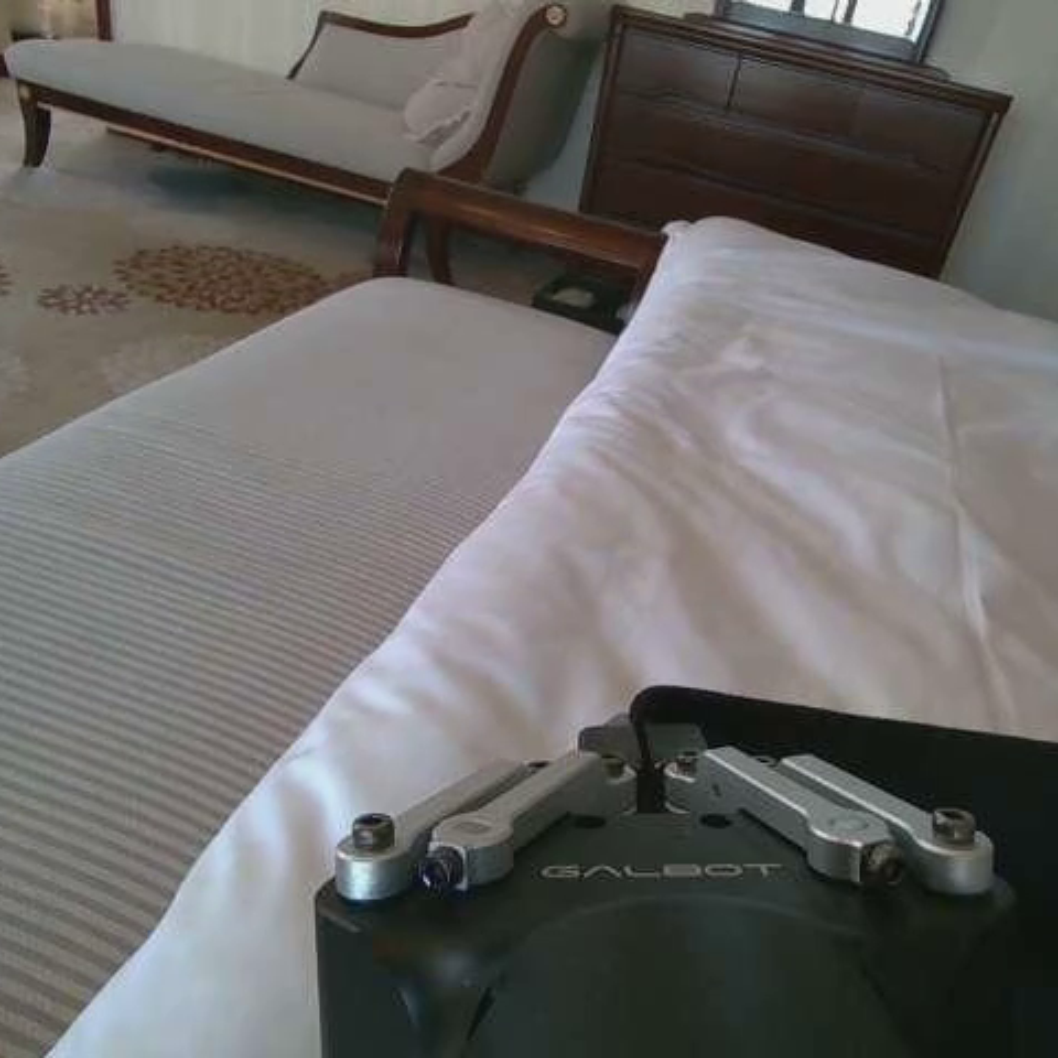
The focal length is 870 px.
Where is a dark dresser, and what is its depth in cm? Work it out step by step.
Position in the image: (836, 148)
Edges: (599, 108), (977, 175)
Size in pixels = √((977 - 599)² + (175 - 108)²) = 384 px
Physical size ≈ 112.6 cm
Depth = focal length × physical size / size in pixels = 870 × 112.6 / 384 = 255.1 cm
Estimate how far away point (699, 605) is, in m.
0.476
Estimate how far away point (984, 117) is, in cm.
239.1
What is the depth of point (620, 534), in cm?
52.5
